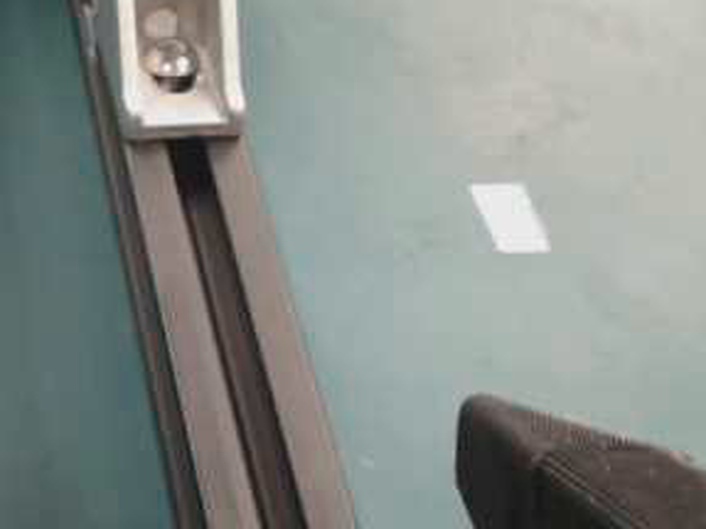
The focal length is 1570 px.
more remote of the point at 60,87 and the point at 685,30 ... the point at 685,30
the point at 249,205 depth from viewpoint ... 23.4 cm
the point at 321,143 distance from lens ... 30.4 cm
the point at 158,407 distance to camera ... 21.8 cm
depth at the point at 350,47 ... 32.5 cm
the point at 11,134 depth value ... 28.7 cm
